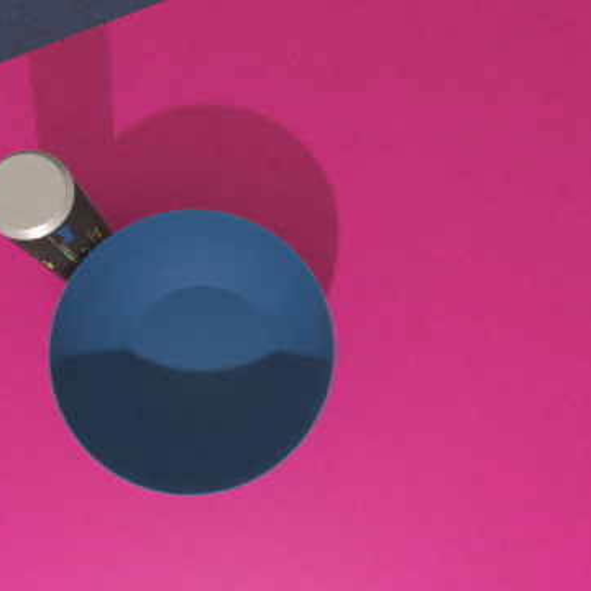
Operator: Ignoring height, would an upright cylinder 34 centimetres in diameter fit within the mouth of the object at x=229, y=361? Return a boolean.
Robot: False
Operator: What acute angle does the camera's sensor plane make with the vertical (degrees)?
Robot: Roughly 78°.
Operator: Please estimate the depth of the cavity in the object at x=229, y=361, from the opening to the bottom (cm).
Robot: Roughly 8 centimetres.
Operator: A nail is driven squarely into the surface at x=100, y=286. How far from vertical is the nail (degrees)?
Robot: Roughly 70°.
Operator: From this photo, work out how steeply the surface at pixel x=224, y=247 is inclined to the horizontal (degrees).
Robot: Roughly 65°.
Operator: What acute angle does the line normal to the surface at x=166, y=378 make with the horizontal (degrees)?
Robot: Roughly 90°.
